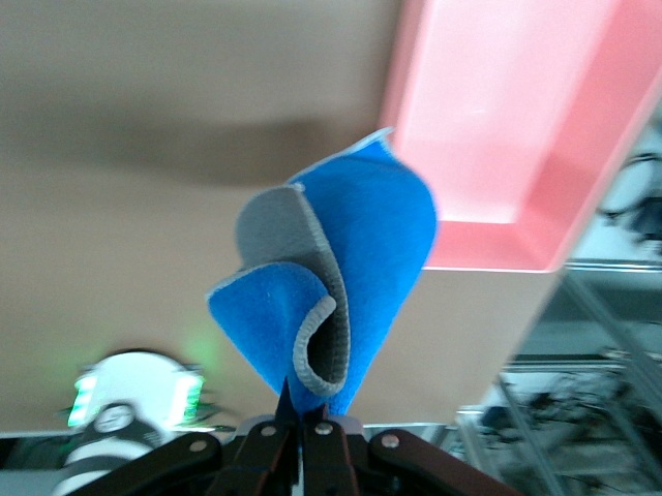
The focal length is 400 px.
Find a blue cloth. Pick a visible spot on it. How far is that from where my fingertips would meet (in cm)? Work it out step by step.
Where the fingertips would meet: at (307, 395), depth ~ 16.4 cm
Blue cloth: at (370, 207), depth ~ 21.7 cm
Forward = object depth - fingertip depth = 21.7 - 16.4 = 5.3 cm
Right of the fingertips ~ 3.1 cm
Down from the fingertips ~ -8.3 cm
Straight-line distance = sqrt(forward**2 + right**2 + down**2) = sqrt(5.3**2 + 3.1**2 + (-8.3)**2) = 10.3 cm
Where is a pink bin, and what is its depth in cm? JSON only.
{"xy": [520, 102], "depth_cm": 47.4}
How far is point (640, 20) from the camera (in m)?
0.399
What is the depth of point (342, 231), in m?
0.204
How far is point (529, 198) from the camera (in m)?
0.542
